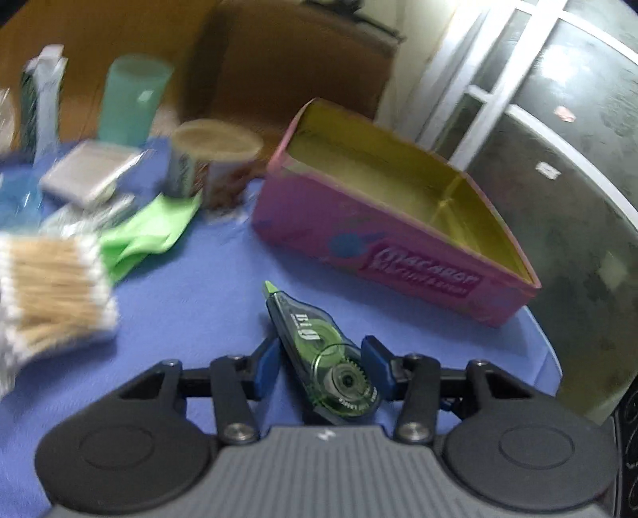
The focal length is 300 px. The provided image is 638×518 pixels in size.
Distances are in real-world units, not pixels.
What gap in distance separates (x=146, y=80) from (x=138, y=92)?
0.016 metres

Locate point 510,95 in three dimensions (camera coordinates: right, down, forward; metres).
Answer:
(0.345, -0.334, 0.402)

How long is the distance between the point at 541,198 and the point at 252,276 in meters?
0.503

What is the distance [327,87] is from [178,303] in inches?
16.43

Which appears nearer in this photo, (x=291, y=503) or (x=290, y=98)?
(x=291, y=503)

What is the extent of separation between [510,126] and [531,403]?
0.566 meters

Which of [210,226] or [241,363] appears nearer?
[241,363]

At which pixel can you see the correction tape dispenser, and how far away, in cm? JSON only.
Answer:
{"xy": [319, 347], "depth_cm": 14.9}

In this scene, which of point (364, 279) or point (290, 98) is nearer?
point (364, 279)

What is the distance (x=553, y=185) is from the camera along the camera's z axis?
0.394 meters

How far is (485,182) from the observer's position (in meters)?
0.499

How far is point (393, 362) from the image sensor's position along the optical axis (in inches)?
4.18

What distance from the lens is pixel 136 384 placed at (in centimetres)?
7.3

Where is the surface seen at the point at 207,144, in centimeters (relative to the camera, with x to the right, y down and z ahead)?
(-10.9, -11.7, 23.7)

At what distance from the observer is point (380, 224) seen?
0.720ft

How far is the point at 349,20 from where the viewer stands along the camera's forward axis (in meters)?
0.352

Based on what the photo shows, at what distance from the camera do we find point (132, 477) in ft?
0.127

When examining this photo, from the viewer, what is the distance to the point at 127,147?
0.250 m

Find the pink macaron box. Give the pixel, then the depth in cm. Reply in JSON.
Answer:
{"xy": [383, 239], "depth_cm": 22.8}
